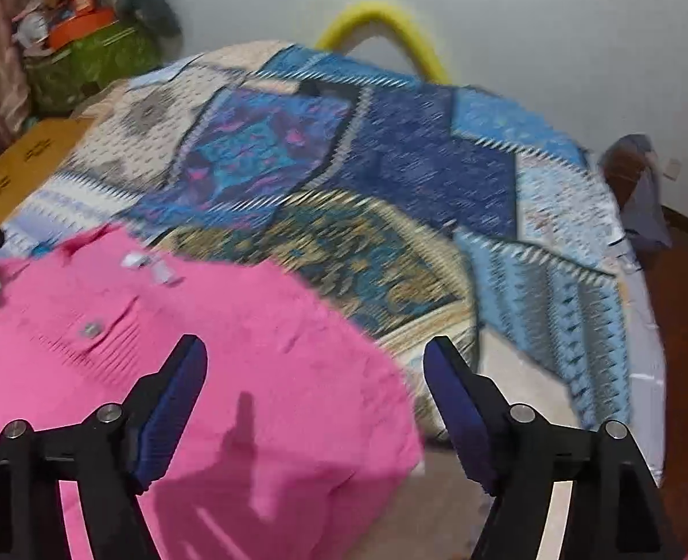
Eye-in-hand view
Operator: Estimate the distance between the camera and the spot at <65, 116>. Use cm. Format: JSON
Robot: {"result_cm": 107.8}
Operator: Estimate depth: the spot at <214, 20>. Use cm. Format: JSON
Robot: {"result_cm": 107.2}
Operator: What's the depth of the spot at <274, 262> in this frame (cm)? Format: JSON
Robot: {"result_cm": 21.5}
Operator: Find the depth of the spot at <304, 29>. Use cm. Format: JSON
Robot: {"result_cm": 104.6}
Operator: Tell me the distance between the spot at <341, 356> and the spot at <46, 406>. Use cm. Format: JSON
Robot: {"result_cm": 16.6}
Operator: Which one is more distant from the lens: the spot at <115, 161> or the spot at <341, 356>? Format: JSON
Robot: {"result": "spot at <115, 161>"}
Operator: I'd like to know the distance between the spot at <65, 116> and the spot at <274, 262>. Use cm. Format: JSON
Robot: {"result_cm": 161.8}
